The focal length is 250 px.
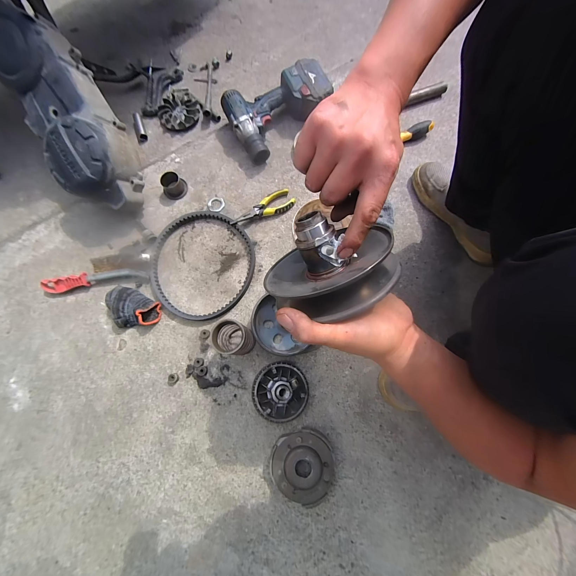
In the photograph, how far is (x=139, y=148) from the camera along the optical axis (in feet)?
2.091

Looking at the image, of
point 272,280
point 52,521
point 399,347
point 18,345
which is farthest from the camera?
point 18,345

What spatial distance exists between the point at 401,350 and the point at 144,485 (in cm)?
51.3

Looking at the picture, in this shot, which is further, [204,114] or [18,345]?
[204,114]

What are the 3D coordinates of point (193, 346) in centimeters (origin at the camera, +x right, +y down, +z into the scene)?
(-19.4, 12.1, 51.6)

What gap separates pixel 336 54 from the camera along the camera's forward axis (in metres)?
0.699

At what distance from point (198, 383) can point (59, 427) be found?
10.65 inches

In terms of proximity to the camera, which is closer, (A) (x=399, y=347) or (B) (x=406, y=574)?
(A) (x=399, y=347)

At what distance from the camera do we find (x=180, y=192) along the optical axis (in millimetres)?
608

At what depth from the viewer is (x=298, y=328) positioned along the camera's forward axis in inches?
8.55

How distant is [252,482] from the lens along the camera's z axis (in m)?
0.443

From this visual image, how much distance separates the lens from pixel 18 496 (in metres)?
0.449

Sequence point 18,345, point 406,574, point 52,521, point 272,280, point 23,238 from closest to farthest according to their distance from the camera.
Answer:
point 272,280 → point 406,574 → point 52,521 → point 18,345 → point 23,238

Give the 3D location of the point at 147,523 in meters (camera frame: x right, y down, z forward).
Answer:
(-0.242, 0.406, 0.431)

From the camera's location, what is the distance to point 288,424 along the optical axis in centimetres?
47.1

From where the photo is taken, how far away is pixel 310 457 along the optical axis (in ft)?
1.392

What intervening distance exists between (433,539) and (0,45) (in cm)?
114.7

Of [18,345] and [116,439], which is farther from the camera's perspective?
[18,345]

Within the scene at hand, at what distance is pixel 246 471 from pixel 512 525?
1.477ft

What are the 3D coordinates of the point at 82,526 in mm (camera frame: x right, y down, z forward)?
(-355, 412, 432)

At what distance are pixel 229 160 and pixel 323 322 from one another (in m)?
0.562

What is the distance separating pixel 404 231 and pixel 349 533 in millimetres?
581

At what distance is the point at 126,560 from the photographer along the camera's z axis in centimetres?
41.6
